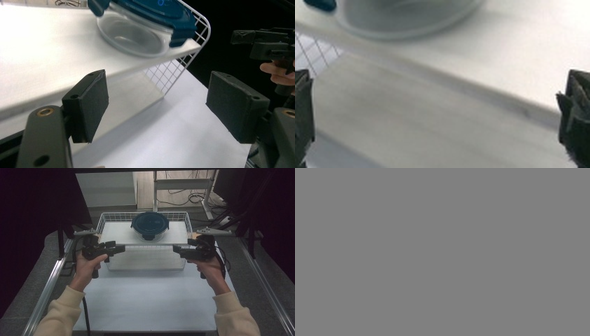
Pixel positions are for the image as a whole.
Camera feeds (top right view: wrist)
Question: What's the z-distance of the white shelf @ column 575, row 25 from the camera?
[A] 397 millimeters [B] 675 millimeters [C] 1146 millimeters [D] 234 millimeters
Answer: D

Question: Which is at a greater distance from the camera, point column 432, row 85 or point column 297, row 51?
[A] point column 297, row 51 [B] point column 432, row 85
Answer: A

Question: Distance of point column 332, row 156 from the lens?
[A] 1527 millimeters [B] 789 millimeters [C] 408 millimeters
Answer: C

